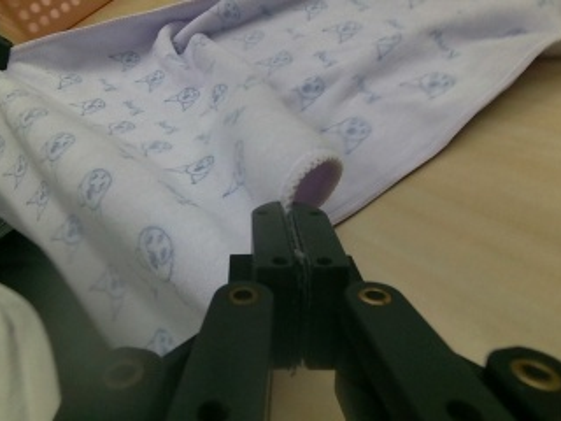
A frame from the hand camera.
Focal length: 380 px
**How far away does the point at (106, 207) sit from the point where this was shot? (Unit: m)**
0.178

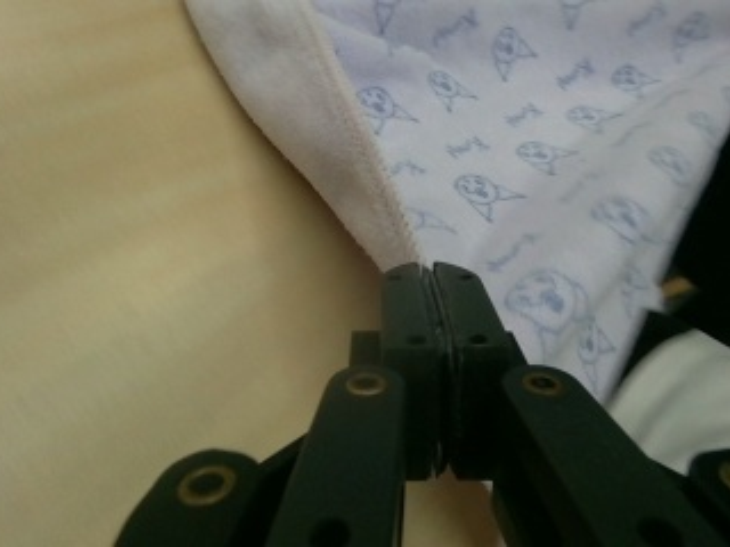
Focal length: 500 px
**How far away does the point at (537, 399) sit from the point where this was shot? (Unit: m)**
0.066

